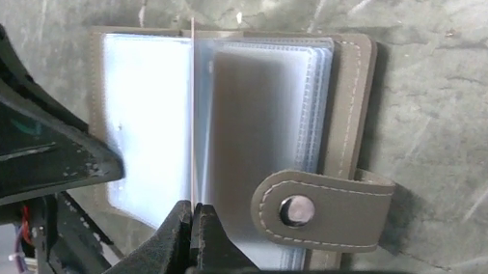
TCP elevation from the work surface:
4 cm
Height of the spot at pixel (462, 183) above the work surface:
0 cm
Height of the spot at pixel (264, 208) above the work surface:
4 cm
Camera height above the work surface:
12 cm
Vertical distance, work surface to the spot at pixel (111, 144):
2 cm
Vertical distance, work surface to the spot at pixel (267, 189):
4 cm
